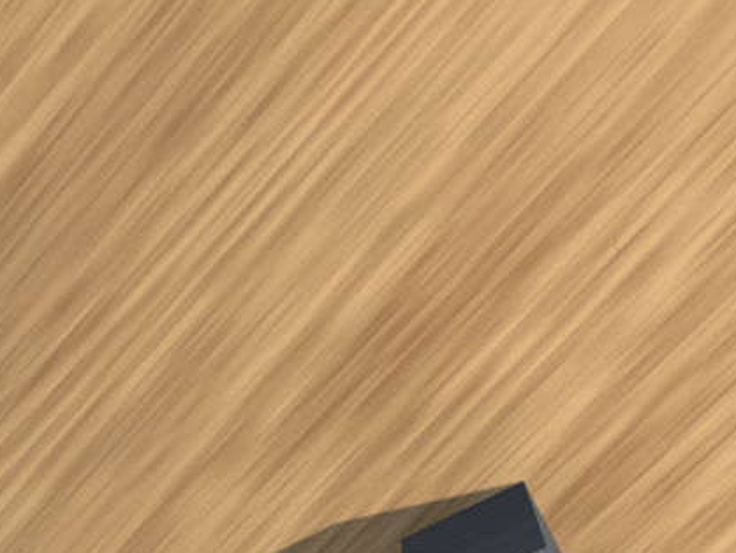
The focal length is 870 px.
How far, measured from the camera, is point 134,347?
22.4cm

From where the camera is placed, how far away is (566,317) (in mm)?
219

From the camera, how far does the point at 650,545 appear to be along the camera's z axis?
0.229 metres

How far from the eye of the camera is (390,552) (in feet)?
0.760

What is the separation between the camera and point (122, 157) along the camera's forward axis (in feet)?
0.707

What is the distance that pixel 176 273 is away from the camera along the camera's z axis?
220 mm

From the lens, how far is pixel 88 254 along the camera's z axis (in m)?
0.220

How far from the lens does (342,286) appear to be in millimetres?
219

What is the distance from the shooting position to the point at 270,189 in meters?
0.216
